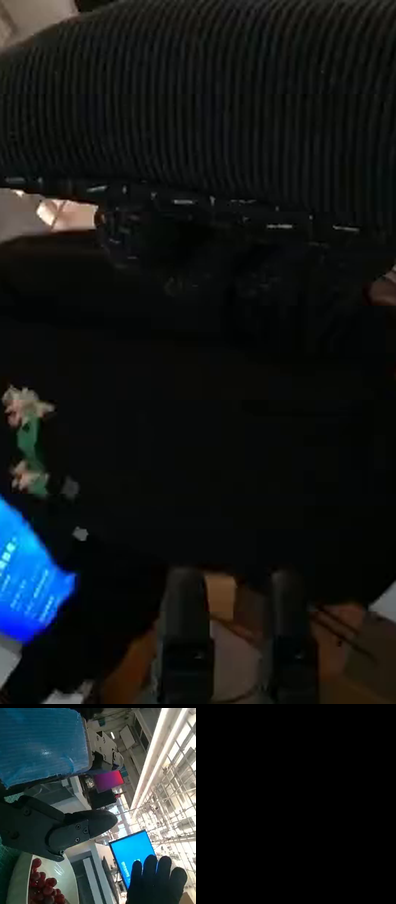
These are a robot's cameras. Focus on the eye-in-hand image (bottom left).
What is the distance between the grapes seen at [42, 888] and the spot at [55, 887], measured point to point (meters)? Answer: 0.134 meters
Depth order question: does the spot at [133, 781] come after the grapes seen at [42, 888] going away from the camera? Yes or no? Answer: Yes
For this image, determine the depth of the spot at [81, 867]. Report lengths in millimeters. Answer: 1474 millimeters
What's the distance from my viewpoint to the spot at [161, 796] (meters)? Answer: 5.199 meters
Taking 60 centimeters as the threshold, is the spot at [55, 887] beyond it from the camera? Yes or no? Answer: No
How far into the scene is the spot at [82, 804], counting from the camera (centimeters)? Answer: 205.1 centimeters
